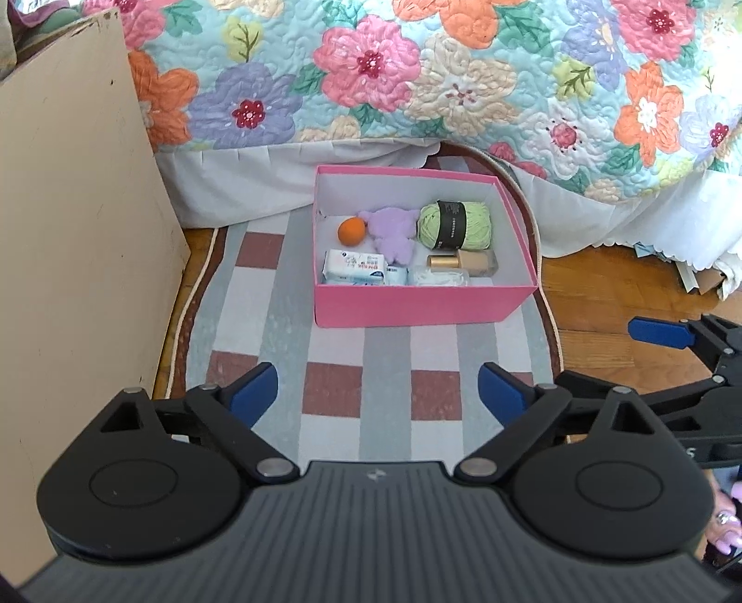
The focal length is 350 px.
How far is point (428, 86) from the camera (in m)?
0.405
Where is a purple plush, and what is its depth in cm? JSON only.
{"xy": [393, 227], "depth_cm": 51.9}
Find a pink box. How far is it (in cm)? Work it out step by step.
Pixel: (343, 189)
Endpoints: (314, 246), (527, 246)
Size in the image = 527 - 314 = 213 px
Actual size ~ 31.3 cm
Depth = focal length * actual size / size in the image = 350 * 31.3 / 213 = 51.4 cm
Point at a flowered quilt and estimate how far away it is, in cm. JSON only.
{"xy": [609, 99], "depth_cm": 32.3}
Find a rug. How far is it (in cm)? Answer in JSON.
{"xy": [359, 394], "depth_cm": 41.6}
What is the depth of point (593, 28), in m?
0.258
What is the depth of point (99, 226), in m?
0.250
